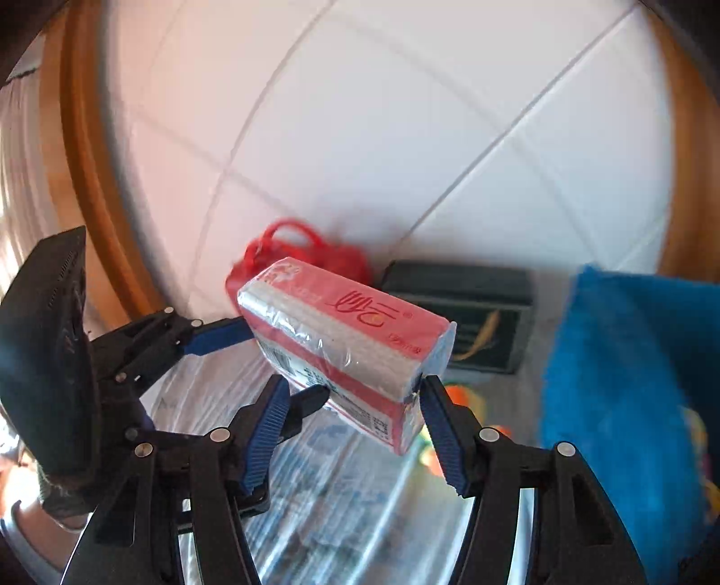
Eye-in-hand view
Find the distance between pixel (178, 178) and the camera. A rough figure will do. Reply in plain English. The distance between the lens and pixel (178, 178) is 0.55 meters.
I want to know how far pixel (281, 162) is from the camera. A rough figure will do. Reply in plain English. Relative to the camera, pixel (281, 162) sits at a depth of 0.49 meters.
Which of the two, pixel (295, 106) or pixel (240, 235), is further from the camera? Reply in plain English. Ranking pixel (295, 106) and pixel (240, 235) by depth, the farther comes out as pixel (240, 235).
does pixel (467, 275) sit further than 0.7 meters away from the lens no
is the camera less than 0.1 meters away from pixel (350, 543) no
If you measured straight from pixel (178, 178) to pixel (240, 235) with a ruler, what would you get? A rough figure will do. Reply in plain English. distance from pixel (178, 178) to pixel (240, 235) is roughly 0.24 meters
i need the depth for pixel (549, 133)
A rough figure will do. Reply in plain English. Looking through the camera, pixel (549, 133) is about 0.33 meters away.
